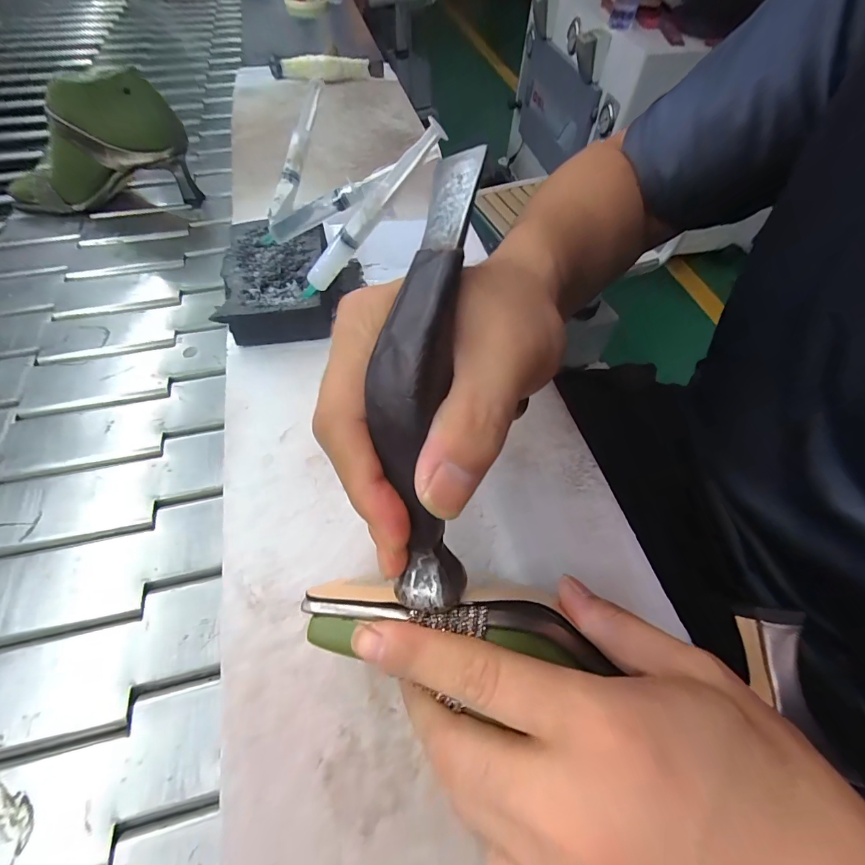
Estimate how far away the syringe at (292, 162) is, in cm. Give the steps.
Edge pixels: (318, 80), (272, 226)
Real size across the view ≈ 13.7 cm
Size in the image = √((318 − 272)² + (226 − 80)²) = 153 px
Focal length ≈ 400 px
Distance from the camera = focal length × real size ÷ size in the image = 400 × 13.7 ÷ 153 = 35.8 cm
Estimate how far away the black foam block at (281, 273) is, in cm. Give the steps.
Edge pixels: (211, 316), (333, 316)
Real size across the view ≈ 10.6 cm
Size in the image = 333 − 211 = 122 px
Distance from the camera = focal length × real size ÷ size in the image = 400 × 10.6 ÷ 122 = 34.8 cm
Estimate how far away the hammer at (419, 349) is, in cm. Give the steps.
Edge pixels: (439, 161), (416, 612)
Real size across the view ≈ 15.7 cm
Size in the image = √((439 − 416)² + (612 − 161)²) = 452 px
Distance from the camera = focal length × real size ÷ size in the image = 400 × 15.7 ÷ 452 = 13.9 cm
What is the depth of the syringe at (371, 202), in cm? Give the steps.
Edge pixels: (438, 124), (304, 296)
Real size across the view ≈ 15.0 cm
Size in the image = √((438 − 304)² + (296 − 124)²) = 218 px
Distance from the camera = focal length × real size ÷ size in the image = 400 × 15.0 ÷ 218 = 27.5 cm
